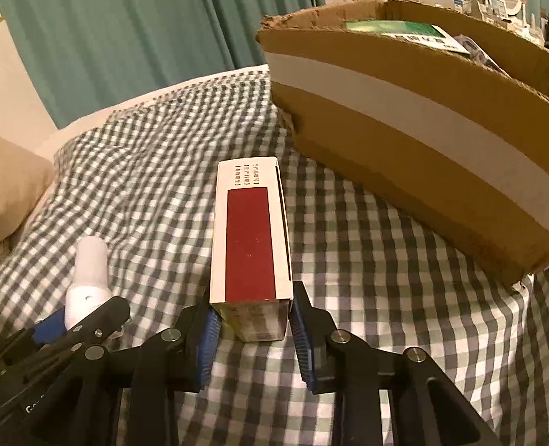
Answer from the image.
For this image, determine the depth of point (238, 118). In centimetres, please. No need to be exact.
I'd say 35 centimetres.
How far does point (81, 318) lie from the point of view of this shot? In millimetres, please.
I'd estimate 133 millimetres.
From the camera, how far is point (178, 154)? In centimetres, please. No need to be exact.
34 centimetres.
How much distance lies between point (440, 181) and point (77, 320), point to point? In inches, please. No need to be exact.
Somewhere around 10 inches.
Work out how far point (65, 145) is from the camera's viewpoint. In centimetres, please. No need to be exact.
Roughly 36 centimetres from the viewpoint.
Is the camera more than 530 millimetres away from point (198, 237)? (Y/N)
N.
